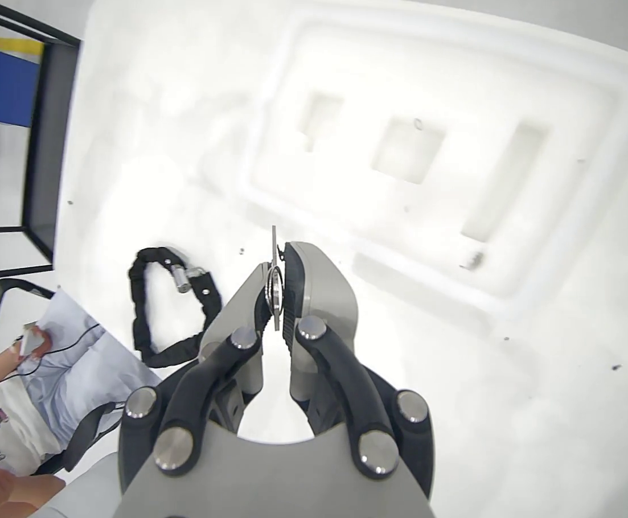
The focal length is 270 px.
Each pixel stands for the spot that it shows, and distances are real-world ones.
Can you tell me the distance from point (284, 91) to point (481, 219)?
9.12 inches

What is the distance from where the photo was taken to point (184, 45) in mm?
359

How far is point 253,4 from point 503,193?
1.180ft

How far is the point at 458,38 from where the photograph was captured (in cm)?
23.0

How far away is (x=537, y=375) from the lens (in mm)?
264

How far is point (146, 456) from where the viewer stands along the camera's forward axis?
0.056 m

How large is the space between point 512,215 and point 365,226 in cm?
12.2

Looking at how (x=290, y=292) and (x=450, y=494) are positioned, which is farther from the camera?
(x=450, y=494)

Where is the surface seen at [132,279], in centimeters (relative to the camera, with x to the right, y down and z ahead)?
(-30.0, 3.5, 41.5)

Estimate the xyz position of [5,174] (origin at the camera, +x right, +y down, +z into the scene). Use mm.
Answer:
(-2516, -700, 1836)

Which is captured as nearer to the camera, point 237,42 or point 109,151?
point 237,42

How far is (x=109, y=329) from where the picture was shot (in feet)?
1.630

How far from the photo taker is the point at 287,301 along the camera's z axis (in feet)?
0.330

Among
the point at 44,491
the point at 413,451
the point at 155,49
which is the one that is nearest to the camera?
the point at 413,451

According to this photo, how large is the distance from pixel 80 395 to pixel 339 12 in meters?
0.960

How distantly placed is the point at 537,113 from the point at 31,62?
8.155 feet

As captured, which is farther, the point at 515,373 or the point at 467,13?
the point at 515,373

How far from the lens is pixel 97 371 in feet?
2.053

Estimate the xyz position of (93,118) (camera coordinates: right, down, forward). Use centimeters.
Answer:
(-40.4, -25.9, 44.2)

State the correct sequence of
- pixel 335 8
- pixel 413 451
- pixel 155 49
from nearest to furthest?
1. pixel 413 451
2. pixel 335 8
3. pixel 155 49

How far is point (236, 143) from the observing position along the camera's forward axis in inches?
13.78

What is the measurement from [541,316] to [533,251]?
0.073 metres

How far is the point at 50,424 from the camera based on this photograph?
0.624 m
